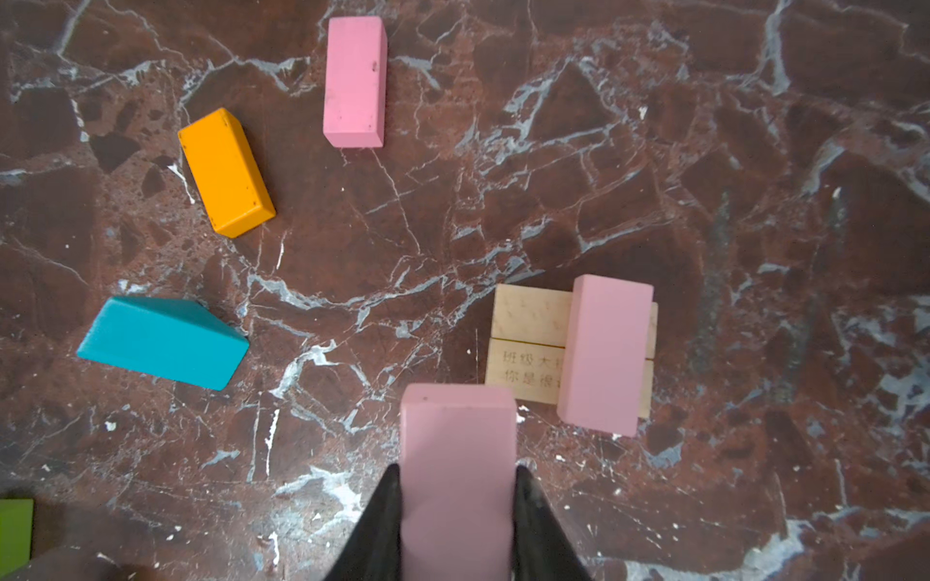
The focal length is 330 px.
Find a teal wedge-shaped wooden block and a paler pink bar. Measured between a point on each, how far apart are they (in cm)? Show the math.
Teal wedge-shaped wooden block: at (162, 337), depth ≈ 15.7 cm
Paler pink bar: at (608, 319), depth ≈ 14.0 cm
Offset across the image ≈ 20.5 cm
Depth offset = 15.7 - 14.0 = 1.7 cm
Straight-line distance = sqrt(offset across the image^2 + depth offset^2) = sqrt(20.5^2 + 1.7^2) = 20.6 cm
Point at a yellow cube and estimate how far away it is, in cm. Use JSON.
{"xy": [234, 192], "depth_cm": 17.0}
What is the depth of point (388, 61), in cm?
18.7
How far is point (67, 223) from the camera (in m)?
0.19
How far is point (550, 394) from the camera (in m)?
0.15
